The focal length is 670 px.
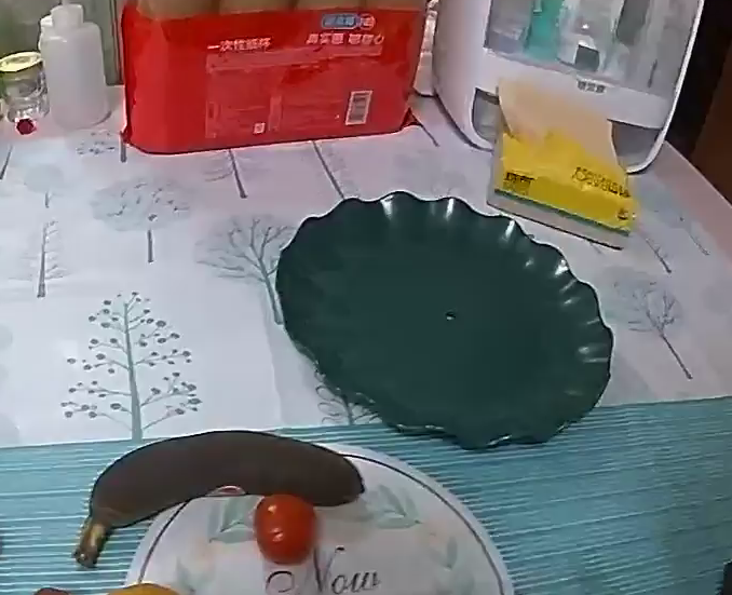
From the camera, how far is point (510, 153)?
1.936ft

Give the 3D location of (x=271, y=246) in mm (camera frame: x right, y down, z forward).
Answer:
(-71, -39, 509)

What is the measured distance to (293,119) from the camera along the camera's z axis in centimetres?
61.7

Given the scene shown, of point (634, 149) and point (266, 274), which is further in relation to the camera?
point (634, 149)

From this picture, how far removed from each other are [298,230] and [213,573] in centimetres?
26.2

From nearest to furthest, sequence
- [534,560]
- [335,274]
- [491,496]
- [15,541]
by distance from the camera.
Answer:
[15,541], [534,560], [491,496], [335,274]

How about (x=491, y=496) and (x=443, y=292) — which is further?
(x=443, y=292)

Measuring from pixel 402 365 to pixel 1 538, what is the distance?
26.4cm

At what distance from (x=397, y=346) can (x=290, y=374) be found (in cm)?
7.5

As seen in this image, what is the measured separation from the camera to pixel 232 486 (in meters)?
0.33

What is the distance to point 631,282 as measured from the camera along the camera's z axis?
56.5 centimetres

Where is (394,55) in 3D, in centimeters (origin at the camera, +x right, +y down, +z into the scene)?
(3.7, -23.0, 60.7)

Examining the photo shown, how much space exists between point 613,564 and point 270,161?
443mm

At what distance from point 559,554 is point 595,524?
3.6 centimetres

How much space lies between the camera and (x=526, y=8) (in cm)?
69.0

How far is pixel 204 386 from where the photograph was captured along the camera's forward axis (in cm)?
39.5

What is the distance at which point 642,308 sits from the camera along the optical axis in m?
0.54

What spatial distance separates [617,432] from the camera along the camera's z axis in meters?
0.43

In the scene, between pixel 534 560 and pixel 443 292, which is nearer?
pixel 534 560

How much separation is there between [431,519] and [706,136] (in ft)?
7.78

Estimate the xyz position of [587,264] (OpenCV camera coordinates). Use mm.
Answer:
(199, -35, 571)

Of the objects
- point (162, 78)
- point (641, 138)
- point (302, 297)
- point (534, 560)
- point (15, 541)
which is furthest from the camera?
point (641, 138)

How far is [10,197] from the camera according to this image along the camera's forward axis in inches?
20.41
